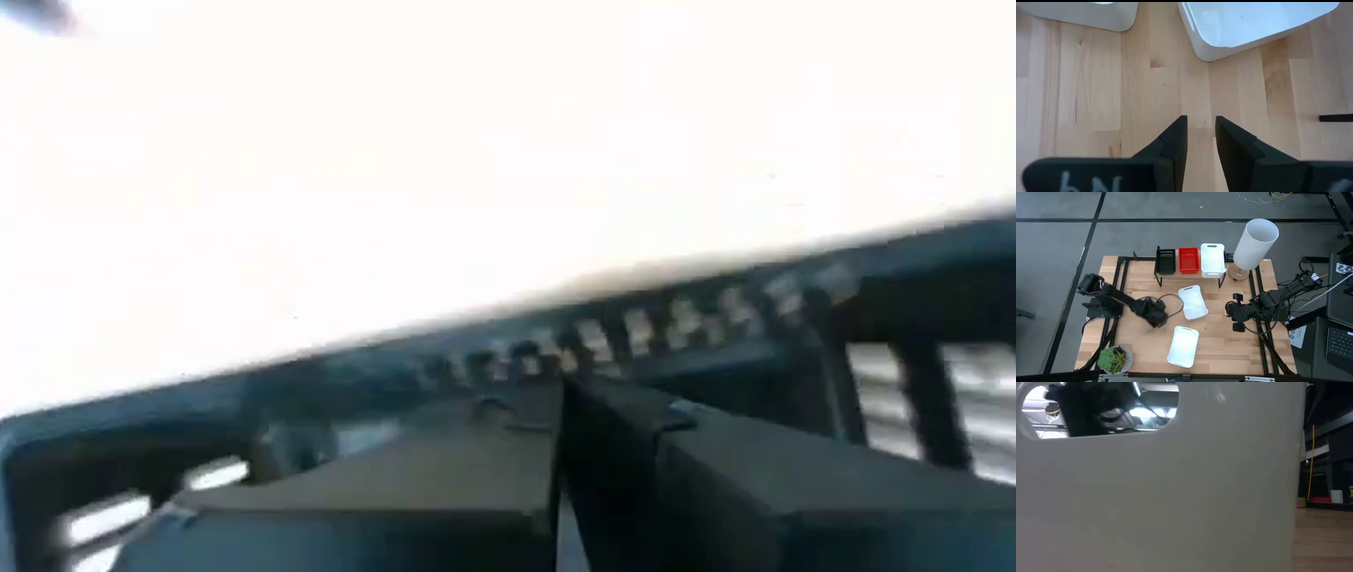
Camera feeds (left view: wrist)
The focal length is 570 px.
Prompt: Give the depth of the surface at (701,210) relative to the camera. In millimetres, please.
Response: approx. 143 mm

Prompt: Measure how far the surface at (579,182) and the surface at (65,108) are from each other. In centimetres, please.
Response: approx. 14.0 cm

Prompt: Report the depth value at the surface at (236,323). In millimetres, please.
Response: approx. 145 mm

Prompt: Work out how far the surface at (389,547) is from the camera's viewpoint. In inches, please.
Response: approx. 1.3 in

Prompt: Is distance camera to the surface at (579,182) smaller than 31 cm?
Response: yep

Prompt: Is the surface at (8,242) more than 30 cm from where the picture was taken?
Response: nope

